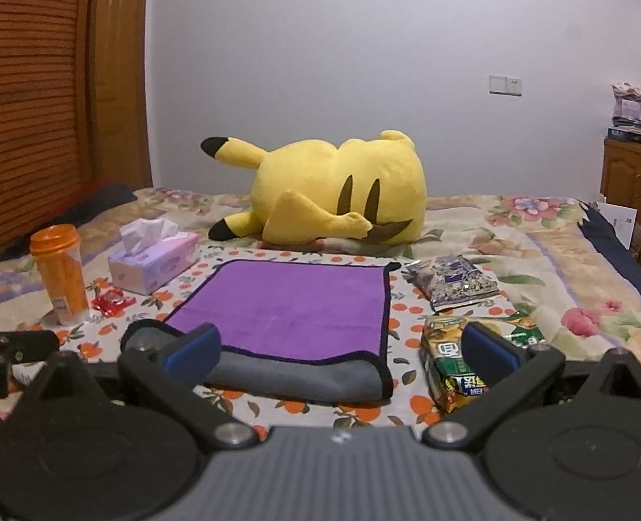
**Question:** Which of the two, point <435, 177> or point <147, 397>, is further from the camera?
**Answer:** Point <435, 177>.

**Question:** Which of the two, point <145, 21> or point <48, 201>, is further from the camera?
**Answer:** Point <145, 21>.

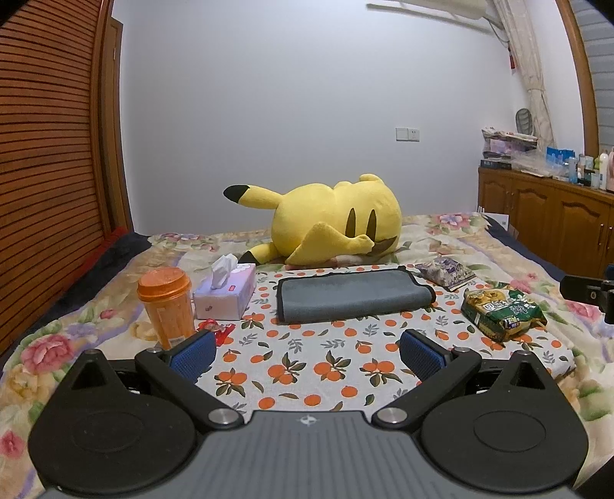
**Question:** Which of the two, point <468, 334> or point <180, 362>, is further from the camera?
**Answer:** Point <468, 334>.

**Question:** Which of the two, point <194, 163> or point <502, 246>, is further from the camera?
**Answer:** Point <194, 163>.

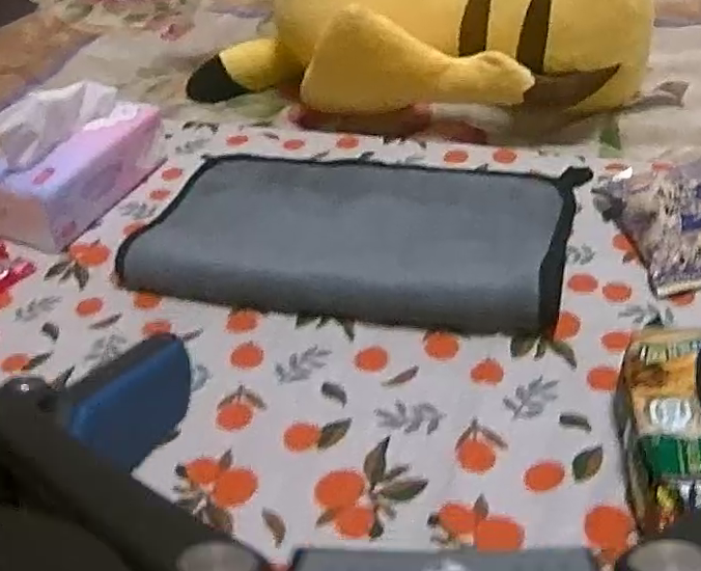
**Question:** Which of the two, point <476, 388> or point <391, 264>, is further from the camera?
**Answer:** Point <391, 264>.

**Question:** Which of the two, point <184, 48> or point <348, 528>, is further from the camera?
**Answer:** Point <184, 48>.

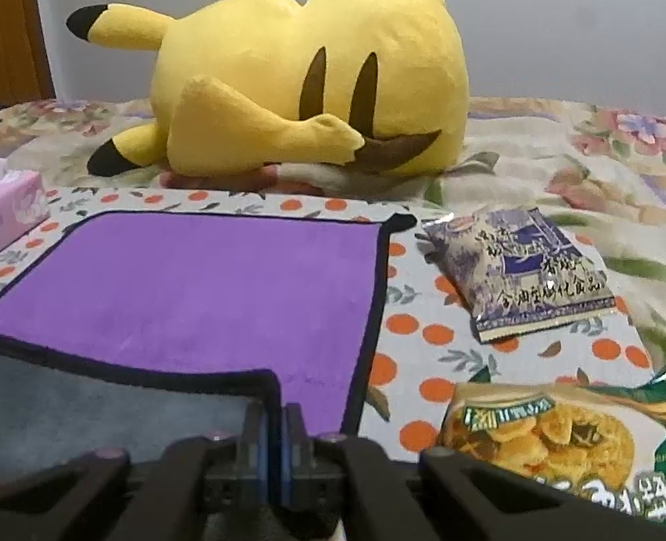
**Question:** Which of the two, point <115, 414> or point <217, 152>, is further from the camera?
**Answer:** Point <217, 152>.

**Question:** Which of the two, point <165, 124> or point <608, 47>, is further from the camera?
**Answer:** Point <608, 47>.

